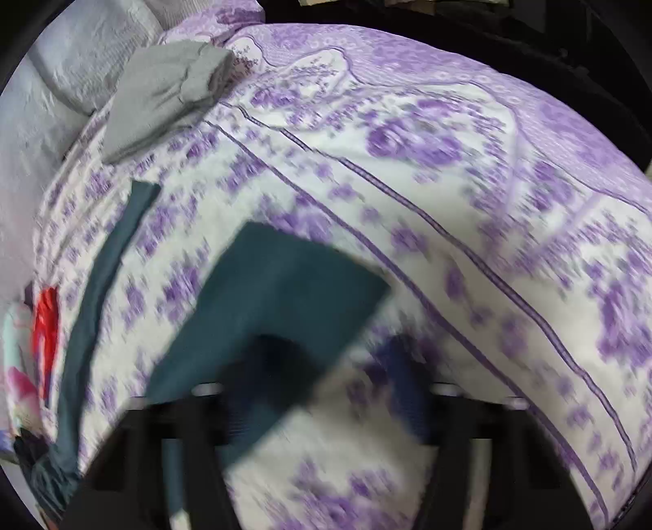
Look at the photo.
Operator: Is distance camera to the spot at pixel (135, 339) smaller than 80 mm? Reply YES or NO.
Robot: NO
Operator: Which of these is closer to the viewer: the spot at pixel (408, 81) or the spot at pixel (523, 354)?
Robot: the spot at pixel (523, 354)
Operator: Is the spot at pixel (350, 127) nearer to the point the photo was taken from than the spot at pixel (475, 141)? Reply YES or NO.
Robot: NO
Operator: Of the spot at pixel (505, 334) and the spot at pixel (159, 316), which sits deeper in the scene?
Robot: the spot at pixel (159, 316)
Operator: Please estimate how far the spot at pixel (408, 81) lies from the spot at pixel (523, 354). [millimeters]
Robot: 224 mm
